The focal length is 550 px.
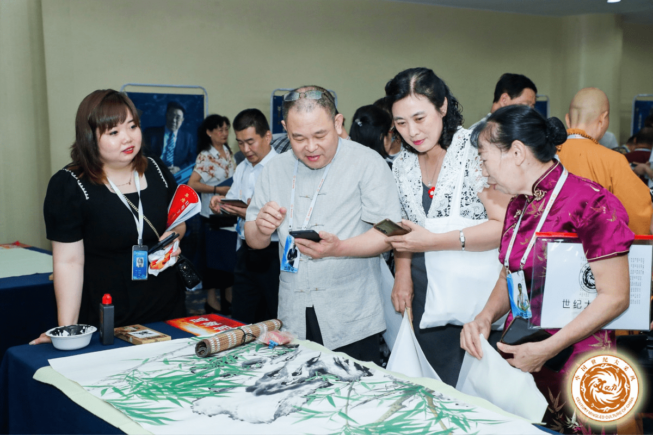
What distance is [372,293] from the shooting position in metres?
2.05

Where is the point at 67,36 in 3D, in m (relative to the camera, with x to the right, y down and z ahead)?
(-2.53, -1.77, 5.36)

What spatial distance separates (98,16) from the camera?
5480 mm

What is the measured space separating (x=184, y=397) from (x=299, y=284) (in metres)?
0.68

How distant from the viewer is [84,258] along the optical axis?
2.05 meters

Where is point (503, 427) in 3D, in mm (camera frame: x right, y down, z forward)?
(392, 466, 1223)

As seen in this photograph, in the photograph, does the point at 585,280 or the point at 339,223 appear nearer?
the point at 585,280

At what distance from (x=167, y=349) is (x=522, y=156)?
1234 mm

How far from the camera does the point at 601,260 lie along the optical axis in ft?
4.76

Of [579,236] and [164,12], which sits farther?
[164,12]

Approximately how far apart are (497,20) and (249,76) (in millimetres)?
3911

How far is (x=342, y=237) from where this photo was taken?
1.98 meters

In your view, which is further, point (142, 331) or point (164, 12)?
point (164, 12)

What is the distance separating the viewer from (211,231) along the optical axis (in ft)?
15.0

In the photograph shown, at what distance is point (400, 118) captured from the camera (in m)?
1.96

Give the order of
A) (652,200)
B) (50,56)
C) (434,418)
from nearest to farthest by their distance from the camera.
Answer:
1. (434,418)
2. (652,200)
3. (50,56)

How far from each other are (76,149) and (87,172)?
10 cm

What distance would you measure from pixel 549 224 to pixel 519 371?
41 cm

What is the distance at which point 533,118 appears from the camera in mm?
1562

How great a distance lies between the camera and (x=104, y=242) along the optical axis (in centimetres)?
204

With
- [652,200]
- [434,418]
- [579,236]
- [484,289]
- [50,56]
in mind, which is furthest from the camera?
[50,56]

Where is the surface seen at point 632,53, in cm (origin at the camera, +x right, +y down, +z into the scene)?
(516, -277, 928)

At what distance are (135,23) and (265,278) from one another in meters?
3.74
